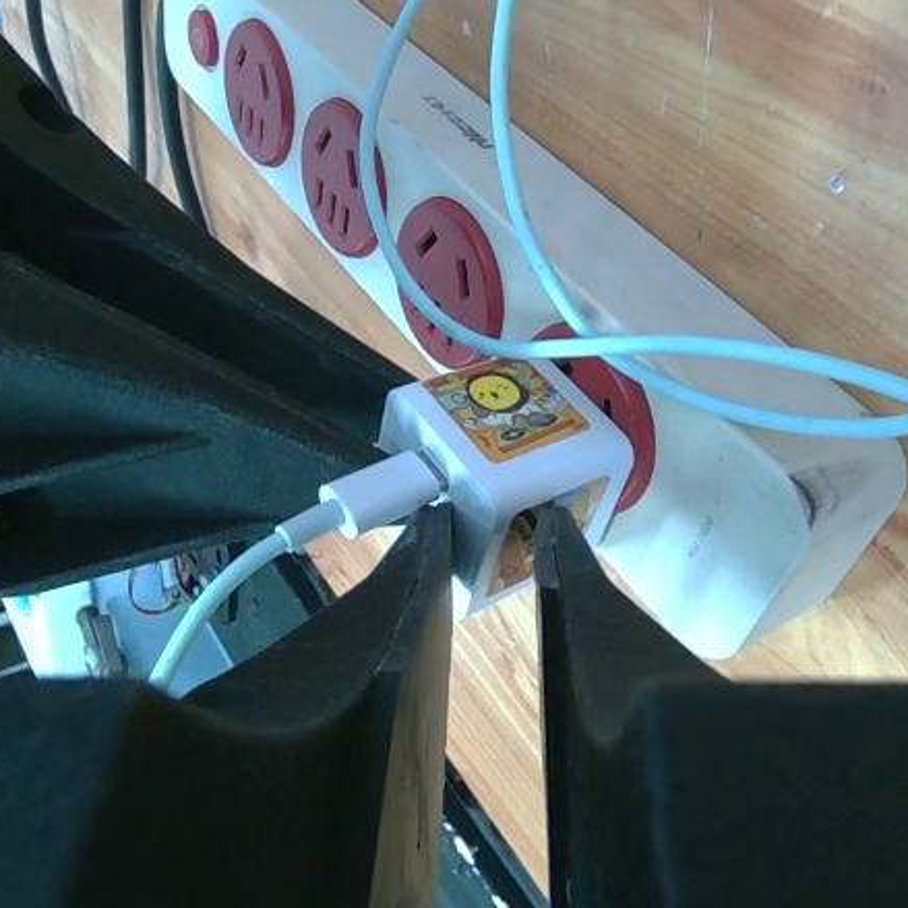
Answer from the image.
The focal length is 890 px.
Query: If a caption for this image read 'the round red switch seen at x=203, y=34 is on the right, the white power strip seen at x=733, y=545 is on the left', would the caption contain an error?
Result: yes
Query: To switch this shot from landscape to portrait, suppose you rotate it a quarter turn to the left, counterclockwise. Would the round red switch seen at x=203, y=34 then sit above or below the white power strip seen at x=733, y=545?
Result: below
